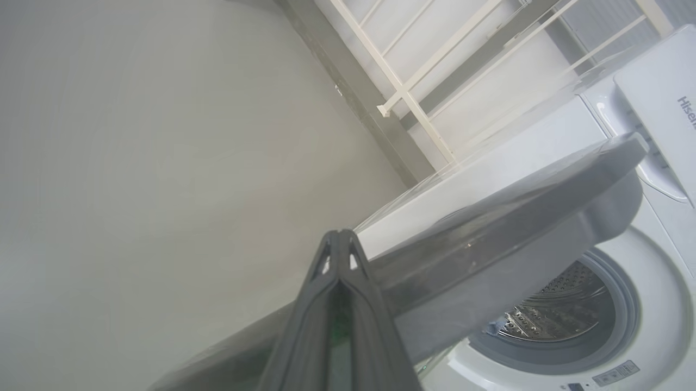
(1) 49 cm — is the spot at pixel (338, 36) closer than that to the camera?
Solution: no
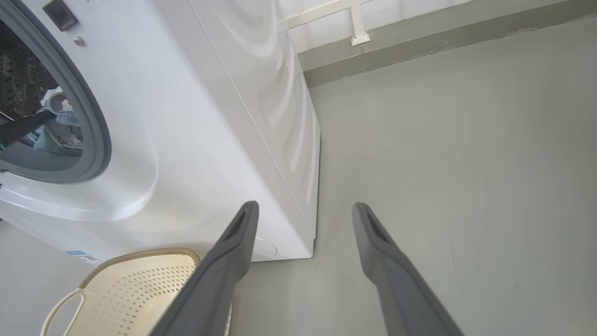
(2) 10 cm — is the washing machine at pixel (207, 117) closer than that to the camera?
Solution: no
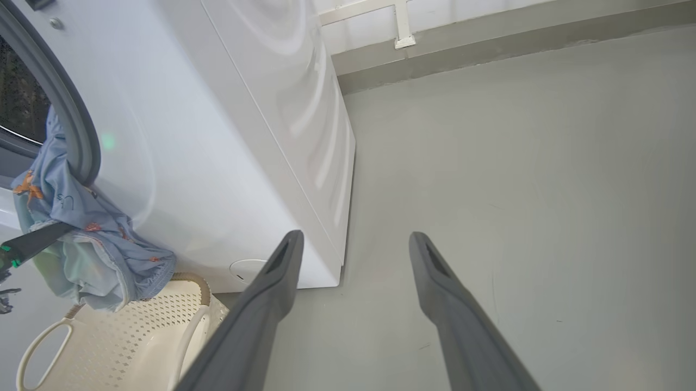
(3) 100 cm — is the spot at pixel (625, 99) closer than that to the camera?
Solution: yes
